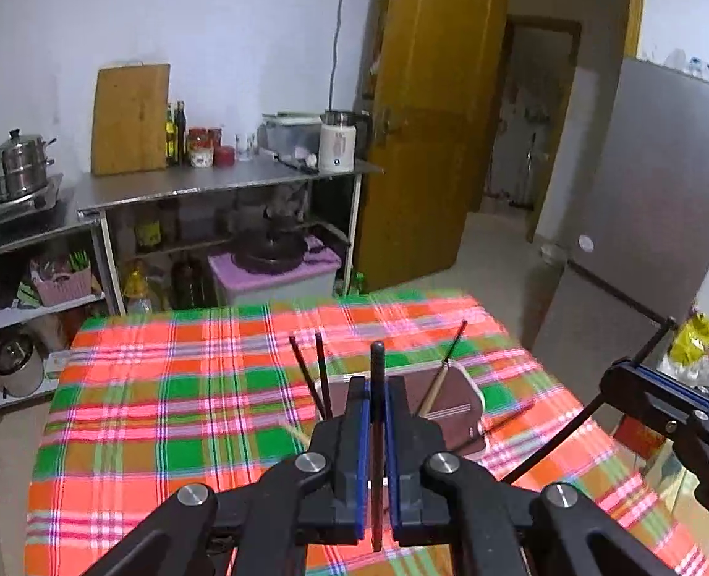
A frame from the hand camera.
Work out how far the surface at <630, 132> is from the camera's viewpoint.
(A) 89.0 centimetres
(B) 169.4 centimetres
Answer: (A) 89.0 centimetres
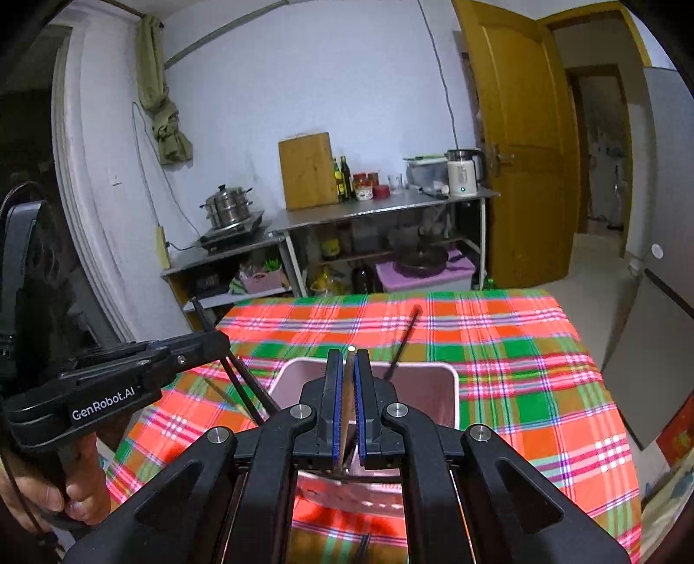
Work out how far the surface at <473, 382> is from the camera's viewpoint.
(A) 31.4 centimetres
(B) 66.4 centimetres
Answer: (A) 31.4 centimetres
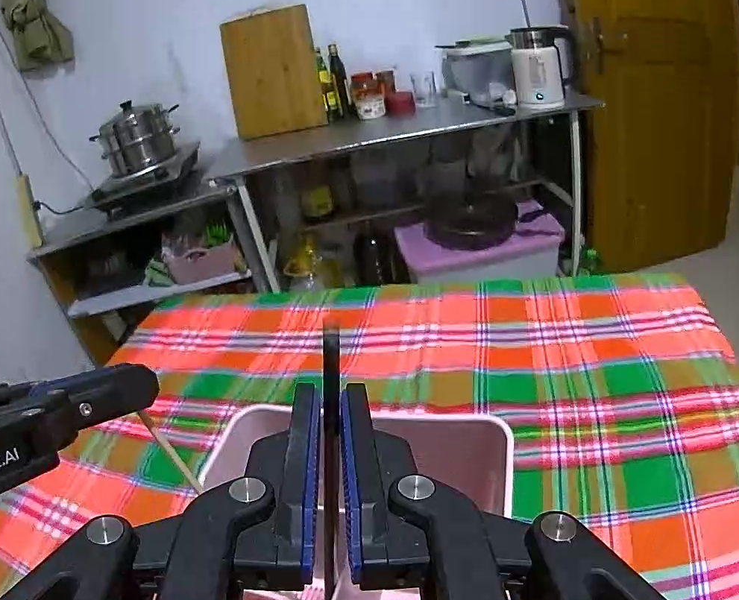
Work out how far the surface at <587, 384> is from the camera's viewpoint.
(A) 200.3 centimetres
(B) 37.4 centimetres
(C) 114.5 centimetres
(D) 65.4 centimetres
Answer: (B) 37.4 centimetres
